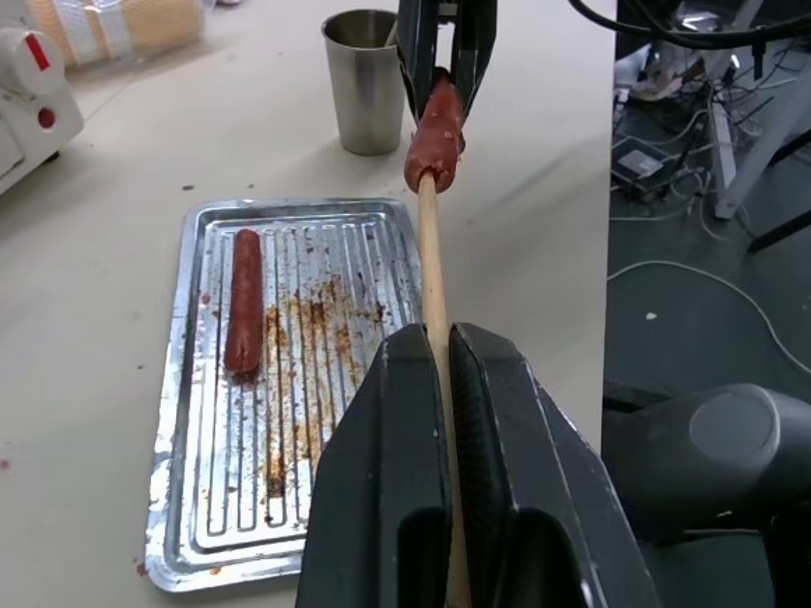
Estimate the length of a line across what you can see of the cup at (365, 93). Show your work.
True size ~ 10.2 cm
Edges: (357, 9), (372, 156)
Size in the image = sqrt((372 - 357)**2 + (156 - 9)**2) = 148 px
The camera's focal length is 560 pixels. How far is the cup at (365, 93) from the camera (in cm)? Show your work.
Distance = focal length * true size / size in the image = 560 * 10.2 / 148 = 38.6 cm
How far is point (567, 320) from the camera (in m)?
0.291
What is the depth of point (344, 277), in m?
0.310
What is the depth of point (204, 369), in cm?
27.2
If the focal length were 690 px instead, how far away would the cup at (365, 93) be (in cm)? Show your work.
Distance = focal length * true size / size in the image = 690 * 10.2 / 148 = 47.6 cm
